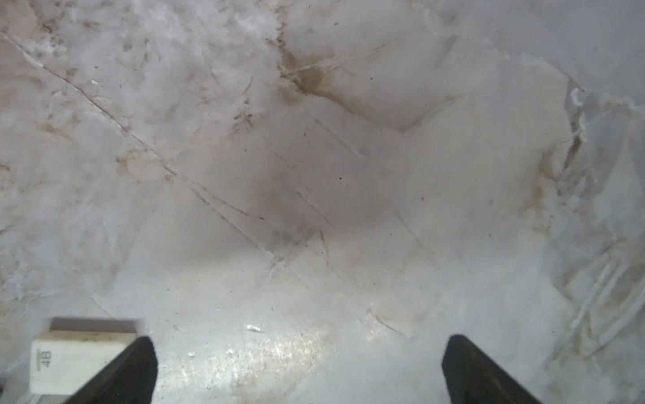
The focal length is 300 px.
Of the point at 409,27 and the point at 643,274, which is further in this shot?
the point at 643,274

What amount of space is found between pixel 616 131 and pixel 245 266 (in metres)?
0.192

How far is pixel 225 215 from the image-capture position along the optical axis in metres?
0.145

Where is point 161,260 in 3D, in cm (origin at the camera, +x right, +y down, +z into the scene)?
(-7.9, 2.6, 14.4)

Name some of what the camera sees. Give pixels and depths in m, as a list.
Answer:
- stray white eraser [74, 360]: 0.135 m

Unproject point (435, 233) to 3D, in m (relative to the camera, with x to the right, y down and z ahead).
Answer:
(0.055, 0.014, 0.154)

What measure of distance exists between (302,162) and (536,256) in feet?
0.406

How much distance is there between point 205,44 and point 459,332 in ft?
0.594

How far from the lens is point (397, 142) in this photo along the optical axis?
0.149 m

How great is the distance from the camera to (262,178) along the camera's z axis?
0.145 m

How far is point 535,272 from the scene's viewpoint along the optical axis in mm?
160

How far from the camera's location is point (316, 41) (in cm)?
14.1

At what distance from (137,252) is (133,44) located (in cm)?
9.4

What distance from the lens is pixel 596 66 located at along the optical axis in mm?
153

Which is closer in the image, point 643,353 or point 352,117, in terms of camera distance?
point 352,117

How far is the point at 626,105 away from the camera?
0.156 m

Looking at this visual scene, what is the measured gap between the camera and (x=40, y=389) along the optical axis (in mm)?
135
